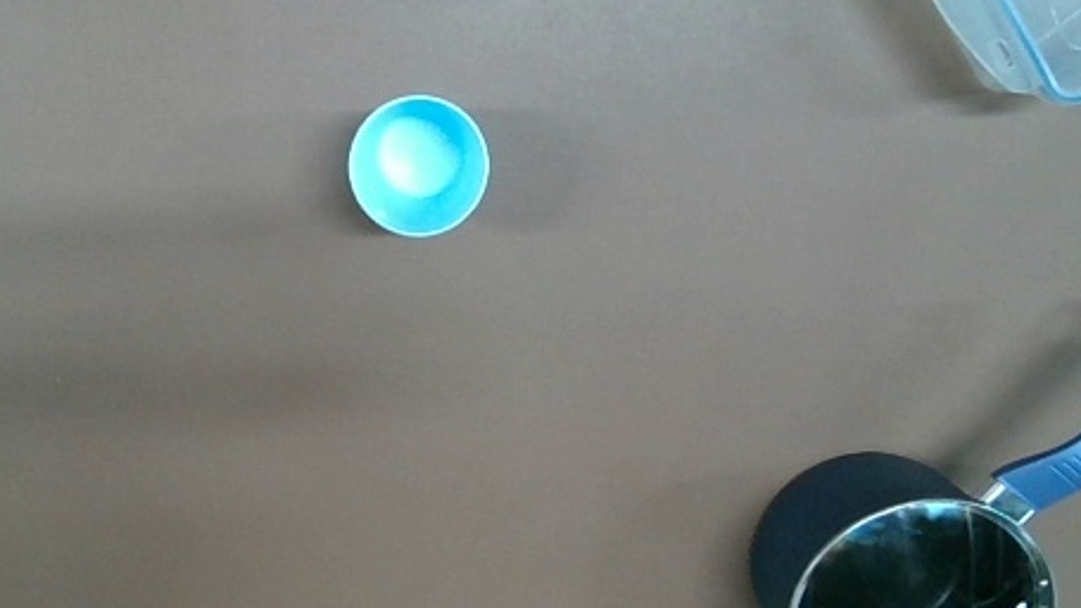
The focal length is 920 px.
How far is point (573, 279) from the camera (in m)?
0.605
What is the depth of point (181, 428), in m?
0.629
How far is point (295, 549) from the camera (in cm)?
65.3
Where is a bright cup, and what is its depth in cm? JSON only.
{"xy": [419, 160], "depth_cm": 57.2}
